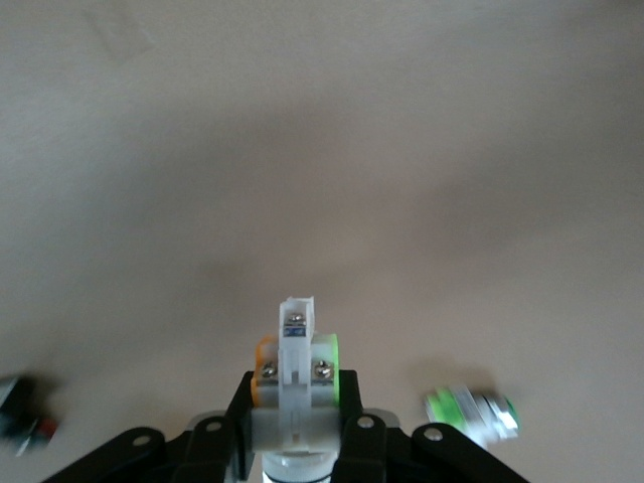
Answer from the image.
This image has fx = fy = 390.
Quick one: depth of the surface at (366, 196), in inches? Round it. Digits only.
9

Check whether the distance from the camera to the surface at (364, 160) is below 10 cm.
no

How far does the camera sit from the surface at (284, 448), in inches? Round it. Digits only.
5

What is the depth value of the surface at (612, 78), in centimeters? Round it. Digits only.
21

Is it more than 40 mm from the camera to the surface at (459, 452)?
yes

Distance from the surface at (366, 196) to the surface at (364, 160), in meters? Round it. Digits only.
0.02

